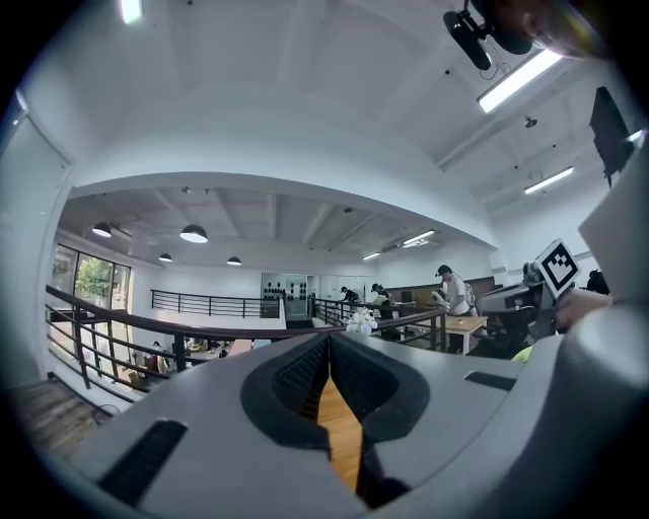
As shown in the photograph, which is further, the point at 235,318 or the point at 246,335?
the point at 235,318

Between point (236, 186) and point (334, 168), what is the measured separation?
903 millimetres

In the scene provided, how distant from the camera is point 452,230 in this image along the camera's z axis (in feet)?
6.579

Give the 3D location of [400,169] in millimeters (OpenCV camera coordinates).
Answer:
(982, -1162, 1735)

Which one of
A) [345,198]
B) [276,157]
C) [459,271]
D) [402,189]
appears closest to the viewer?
[276,157]

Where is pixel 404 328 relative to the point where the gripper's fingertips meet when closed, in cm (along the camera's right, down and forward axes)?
(135.8, 118.2, 223.7)

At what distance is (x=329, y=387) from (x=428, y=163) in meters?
3.273

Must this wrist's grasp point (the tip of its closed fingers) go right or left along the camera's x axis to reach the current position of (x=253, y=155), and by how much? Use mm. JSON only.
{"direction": "left", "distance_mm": 628}

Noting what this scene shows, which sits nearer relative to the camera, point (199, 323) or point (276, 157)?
point (276, 157)

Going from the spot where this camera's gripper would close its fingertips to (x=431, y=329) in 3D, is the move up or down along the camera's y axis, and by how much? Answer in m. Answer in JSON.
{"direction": "down", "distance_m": 0.860}

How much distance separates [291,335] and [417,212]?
1823 millimetres

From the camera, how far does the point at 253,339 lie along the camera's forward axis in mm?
885

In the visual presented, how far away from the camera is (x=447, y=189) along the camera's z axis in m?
2.160

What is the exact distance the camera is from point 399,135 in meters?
2.009

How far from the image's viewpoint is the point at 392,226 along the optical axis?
193.23 inches

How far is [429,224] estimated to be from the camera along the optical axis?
1876mm

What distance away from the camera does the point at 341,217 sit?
4619 mm

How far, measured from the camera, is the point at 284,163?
1.178 metres

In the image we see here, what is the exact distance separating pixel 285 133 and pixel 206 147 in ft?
2.523

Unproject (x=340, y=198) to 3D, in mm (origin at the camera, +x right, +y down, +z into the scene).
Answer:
(143, -576, 1410)

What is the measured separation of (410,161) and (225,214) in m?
4.735

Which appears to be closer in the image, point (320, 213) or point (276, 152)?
point (276, 152)

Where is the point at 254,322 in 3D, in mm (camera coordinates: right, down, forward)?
(-2966, 2712, 5766)

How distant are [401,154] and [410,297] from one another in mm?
5231

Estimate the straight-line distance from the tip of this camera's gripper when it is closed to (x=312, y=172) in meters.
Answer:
1.401

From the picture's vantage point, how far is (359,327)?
0.787 meters

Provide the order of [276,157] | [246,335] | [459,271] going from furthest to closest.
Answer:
1. [459,271]
2. [276,157]
3. [246,335]
